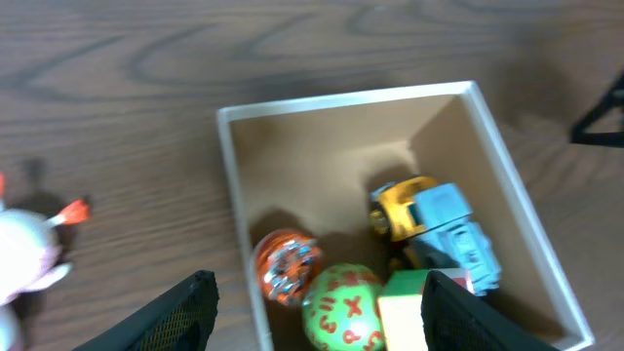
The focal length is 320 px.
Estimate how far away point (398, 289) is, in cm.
19.2
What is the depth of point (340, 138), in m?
0.28
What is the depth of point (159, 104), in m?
0.29
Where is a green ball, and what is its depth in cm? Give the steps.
Position in the image: (341, 312)
Edges: (302, 307), (376, 307)
Size in pixels = 376 − 302 = 74 px
True size ≈ 4.8 cm
Distance from the camera = focal length × true size ÷ size in pixels = 320 × 4.8 ÷ 74 = 20.8 cm
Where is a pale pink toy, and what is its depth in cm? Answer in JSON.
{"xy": [29, 245], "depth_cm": 19.8}
